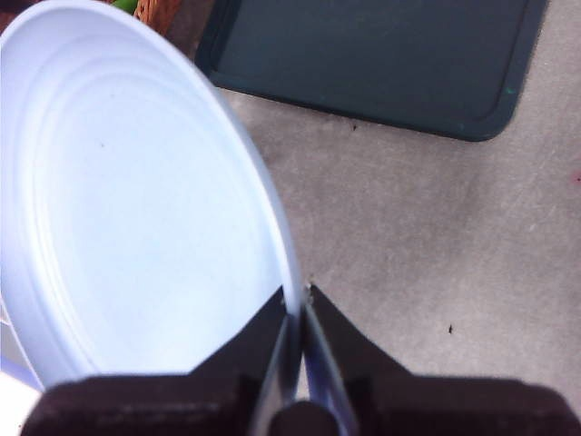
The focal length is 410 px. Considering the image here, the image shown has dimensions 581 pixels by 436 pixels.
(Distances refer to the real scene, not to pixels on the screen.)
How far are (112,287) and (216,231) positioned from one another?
0.253 ft

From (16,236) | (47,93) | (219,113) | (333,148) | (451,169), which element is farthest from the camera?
(333,148)

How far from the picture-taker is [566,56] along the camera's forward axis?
296mm

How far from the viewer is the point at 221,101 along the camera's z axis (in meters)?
0.112

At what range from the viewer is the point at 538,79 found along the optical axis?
299 millimetres

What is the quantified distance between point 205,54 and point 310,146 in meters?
0.134

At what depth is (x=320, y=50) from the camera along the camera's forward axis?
34.6 cm

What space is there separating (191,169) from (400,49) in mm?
242

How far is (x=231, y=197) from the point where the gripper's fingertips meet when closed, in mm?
42

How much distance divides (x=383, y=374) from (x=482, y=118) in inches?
10.66

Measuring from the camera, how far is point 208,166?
0.148m

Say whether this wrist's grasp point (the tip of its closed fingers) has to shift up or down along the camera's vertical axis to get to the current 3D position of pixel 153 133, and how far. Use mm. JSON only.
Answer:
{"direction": "up", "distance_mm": 58}

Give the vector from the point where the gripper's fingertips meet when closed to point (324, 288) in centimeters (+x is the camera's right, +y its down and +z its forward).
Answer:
(2.1, 2.9, 17.8)

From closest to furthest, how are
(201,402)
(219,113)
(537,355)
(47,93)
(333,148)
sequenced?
(201,402), (219,113), (47,93), (537,355), (333,148)

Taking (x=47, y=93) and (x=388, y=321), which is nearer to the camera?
(x=47, y=93)

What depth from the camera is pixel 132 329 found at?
7.69 inches

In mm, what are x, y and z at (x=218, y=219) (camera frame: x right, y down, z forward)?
(-30, 1, 153)

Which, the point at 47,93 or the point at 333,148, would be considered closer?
the point at 47,93

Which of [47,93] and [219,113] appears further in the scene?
[47,93]

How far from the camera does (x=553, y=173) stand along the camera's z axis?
0.285 m

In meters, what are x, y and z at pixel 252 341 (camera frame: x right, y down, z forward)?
(-0.010, 0.028, 0.092)

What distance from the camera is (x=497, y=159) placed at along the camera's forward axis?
0.971 ft

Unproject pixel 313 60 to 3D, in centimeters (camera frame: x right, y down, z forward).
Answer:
(1.3, -13.2, 34.6)

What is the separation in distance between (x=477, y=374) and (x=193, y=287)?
0.678ft

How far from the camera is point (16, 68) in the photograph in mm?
168

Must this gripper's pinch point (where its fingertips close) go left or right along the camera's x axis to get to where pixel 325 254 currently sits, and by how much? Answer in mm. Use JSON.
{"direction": "right", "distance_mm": 22}
